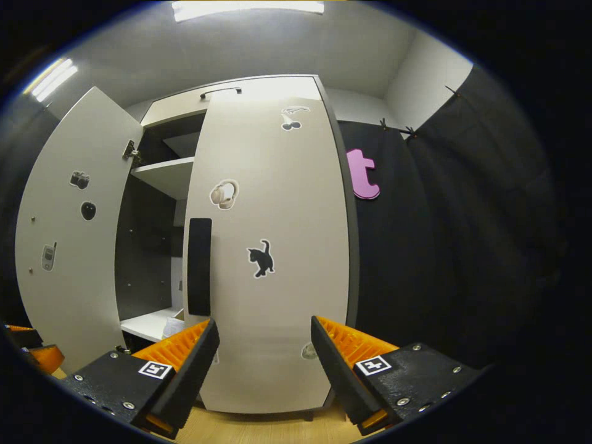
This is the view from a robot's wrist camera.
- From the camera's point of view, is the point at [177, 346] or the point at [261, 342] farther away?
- The point at [261, 342]
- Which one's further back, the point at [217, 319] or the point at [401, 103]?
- The point at [401, 103]
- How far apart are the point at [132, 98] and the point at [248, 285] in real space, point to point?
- 112.2 inches
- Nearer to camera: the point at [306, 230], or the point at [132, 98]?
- The point at [306, 230]
